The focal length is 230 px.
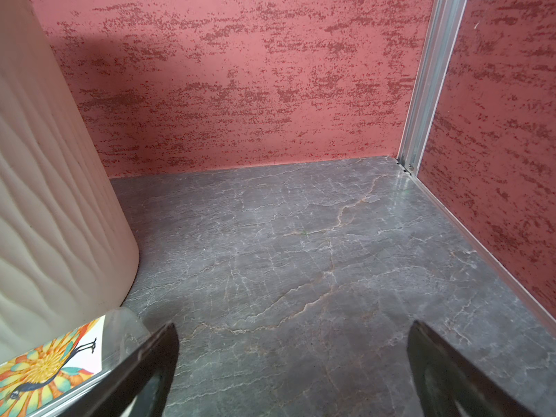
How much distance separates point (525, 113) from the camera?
254 mm

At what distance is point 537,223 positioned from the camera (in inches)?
9.96

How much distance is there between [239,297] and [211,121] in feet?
1.013

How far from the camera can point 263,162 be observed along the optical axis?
1.581 feet

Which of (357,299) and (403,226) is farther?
(403,226)

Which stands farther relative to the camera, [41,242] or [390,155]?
[390,155]

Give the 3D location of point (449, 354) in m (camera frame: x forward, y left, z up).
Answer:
(0.070, -0.053, -0.042)

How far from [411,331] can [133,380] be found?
9.7 centimetres

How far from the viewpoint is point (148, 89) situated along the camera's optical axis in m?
0.394

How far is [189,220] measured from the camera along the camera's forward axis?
34.5 cm

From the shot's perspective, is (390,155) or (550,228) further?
(390,155)

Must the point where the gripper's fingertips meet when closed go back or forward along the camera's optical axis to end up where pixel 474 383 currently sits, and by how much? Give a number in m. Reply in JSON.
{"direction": "back", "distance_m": 0.036}

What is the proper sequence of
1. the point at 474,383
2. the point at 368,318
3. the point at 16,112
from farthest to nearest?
the point at 368,318
the point at 16,112
the point at 474,383

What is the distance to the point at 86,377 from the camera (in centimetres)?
13.9

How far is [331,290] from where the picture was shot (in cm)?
24.0

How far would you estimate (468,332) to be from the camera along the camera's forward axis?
0.198 m

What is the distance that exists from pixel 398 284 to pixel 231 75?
0.374 metres

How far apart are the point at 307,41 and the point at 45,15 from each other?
0.372 metres

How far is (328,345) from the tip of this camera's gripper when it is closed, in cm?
12.9

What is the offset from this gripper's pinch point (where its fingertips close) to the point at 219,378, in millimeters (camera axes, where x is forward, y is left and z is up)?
(95, 49, -77)

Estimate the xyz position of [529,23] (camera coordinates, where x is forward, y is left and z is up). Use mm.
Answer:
(240, -280, 192)

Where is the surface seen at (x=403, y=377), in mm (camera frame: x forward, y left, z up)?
(179, -97, -122)

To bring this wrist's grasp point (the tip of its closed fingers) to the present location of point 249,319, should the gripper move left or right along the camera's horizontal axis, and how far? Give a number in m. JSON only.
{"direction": "left", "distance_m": 0.030}

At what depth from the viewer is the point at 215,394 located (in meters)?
0.183

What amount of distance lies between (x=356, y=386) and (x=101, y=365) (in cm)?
17.0

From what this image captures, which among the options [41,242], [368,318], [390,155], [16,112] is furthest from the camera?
[390,155]

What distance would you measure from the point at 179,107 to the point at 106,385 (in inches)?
16.55
